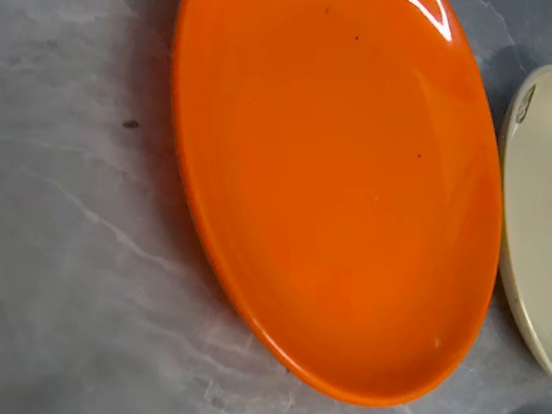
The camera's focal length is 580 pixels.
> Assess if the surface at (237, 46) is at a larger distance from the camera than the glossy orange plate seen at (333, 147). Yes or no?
no
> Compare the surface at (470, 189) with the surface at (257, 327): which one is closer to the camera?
The surface at (257, 327) is in front.
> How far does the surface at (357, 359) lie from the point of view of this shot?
About 17.8 centimeters from the camera.
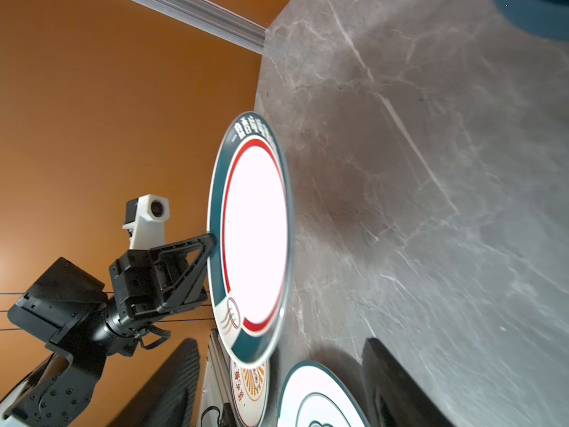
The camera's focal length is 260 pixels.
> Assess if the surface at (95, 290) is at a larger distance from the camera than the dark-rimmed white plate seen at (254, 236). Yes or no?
yes
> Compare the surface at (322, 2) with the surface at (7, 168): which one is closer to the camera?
The surface at (322, 2) is in front.
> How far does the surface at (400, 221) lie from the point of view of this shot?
About 21.1 centimeters from the camera.
